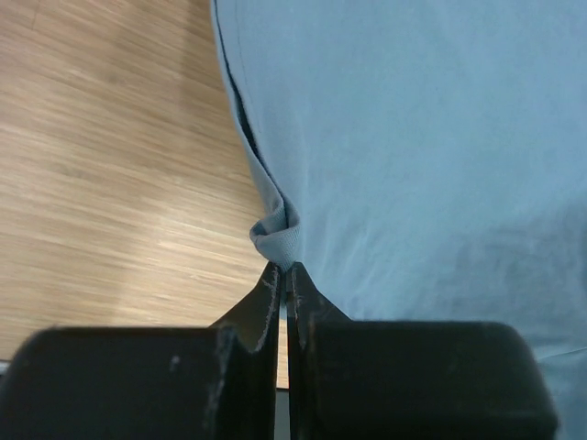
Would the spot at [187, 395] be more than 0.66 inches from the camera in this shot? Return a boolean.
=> true
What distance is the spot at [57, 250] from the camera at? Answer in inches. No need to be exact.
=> 10 inches
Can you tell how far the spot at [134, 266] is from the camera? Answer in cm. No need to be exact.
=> 28 centimetres
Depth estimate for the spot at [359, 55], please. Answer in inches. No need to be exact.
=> 11 inches
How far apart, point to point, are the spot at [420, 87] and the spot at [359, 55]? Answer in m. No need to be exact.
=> 0.06 metres
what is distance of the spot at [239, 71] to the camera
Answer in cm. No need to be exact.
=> 25 centimetres
